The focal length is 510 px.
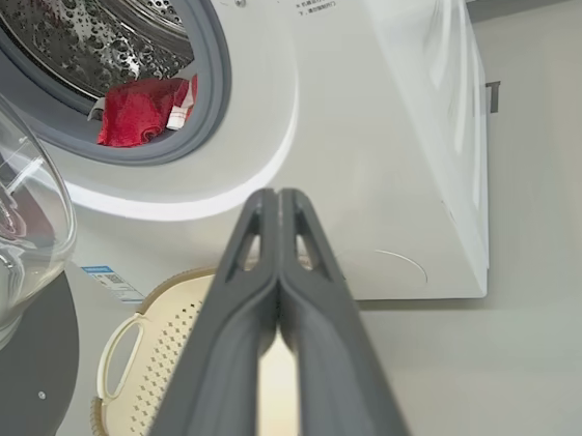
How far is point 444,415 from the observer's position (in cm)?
56.0

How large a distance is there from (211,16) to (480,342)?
1.486ft

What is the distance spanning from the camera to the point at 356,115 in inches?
16.98

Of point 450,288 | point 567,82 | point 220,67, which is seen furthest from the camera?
point 567,82

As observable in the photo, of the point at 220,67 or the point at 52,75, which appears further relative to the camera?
the point at 52,75

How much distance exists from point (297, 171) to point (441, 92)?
0.160 m

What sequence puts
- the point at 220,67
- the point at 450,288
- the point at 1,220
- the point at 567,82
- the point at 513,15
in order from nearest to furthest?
the point at 1,220 → the point at 220,67 → the point at 450,288 → the point at 567,82 → the point at 513,15

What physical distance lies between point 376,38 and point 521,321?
0.384m

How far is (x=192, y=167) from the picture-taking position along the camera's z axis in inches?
21.70

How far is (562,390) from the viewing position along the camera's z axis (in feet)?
1.740

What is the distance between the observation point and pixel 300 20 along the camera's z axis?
14.63 inches

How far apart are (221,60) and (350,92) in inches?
4.48

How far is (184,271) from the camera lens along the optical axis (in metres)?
0.694

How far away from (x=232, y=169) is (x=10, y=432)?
306 millimetres

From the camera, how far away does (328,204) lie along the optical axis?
524mm

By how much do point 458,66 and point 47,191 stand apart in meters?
0.501

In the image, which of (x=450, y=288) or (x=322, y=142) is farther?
(x=450, y=288)

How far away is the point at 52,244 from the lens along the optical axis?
39.0cm

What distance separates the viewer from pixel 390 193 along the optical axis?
0.495 m

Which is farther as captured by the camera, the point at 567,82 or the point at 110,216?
the point at 567,82

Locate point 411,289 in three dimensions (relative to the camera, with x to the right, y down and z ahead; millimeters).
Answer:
(139, 82, 617)

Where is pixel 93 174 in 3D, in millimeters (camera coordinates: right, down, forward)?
(-239, -54, 607)

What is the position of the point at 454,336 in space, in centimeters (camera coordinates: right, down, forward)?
(18.9, 13.6, 61.5)
